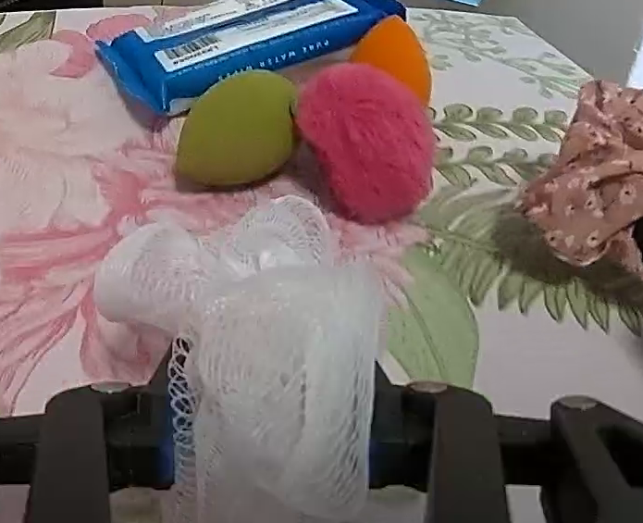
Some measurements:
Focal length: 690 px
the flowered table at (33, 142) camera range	26.1 cm.
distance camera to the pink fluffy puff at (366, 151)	24.0 cm.
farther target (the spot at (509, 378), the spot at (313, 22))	The spot at (313, 22).
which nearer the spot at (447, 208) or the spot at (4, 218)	The spot at (4, 218).
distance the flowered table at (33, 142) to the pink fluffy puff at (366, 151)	13.4 cm.
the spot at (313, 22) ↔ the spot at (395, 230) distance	10.1 cm.
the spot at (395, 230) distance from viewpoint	26.0 cm.
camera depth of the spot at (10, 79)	29.3 cm.
